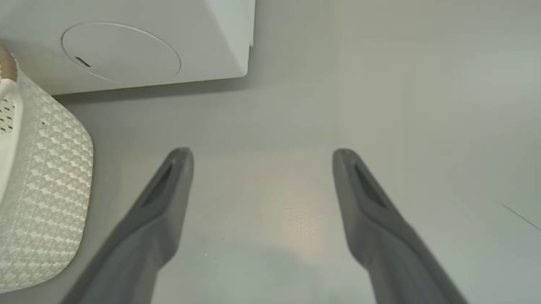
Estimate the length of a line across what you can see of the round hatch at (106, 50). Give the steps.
Physical size ≈ 10.8 cm
Edge pixels: (62, 39), (179, 68)
Size in pixels = √((179 - 62)² + (68 - 39)²) = 121 px
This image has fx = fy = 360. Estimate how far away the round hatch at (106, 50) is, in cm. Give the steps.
Distance from the camera = focal length × physical size / size in pixels = 360 × 10.8 / 121 = 32.1 cm
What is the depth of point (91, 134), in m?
0.426
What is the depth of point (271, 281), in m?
0.310
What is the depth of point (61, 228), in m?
0.330
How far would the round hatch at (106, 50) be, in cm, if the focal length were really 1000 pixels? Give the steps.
Distance from the camera = focal length × physical size / size in pixels = 1000 × 10.8 / 121 = 89.3 cm
